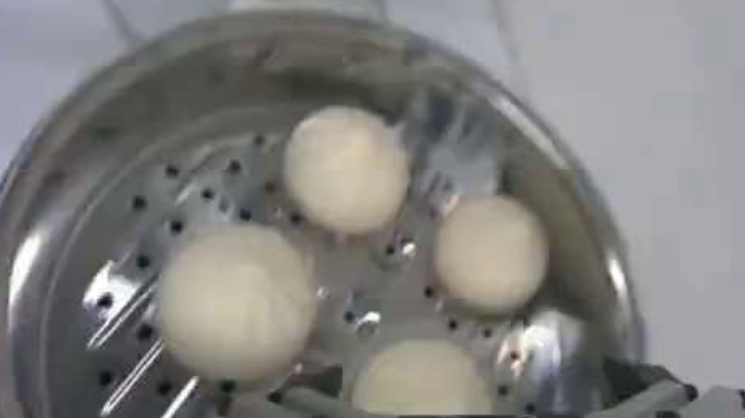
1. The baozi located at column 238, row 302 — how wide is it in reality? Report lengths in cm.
7.1cm
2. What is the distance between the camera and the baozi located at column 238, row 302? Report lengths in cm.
24.0cm
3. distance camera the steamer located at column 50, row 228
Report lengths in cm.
23.7cm
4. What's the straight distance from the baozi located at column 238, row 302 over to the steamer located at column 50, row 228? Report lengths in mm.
90mm
